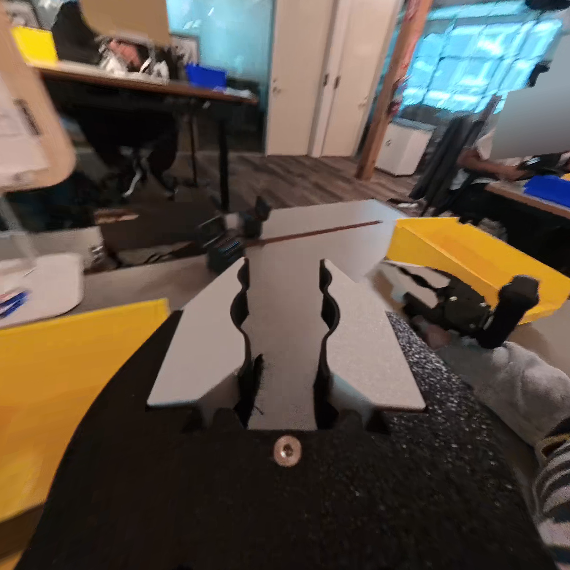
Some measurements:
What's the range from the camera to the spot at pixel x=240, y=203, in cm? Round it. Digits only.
237
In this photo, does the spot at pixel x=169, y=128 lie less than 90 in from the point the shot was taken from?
yes
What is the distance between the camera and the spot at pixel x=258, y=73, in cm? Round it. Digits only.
337
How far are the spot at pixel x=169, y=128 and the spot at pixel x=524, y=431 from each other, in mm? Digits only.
1834
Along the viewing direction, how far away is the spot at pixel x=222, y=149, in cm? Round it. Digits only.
191
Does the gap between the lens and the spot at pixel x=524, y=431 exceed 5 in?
yes
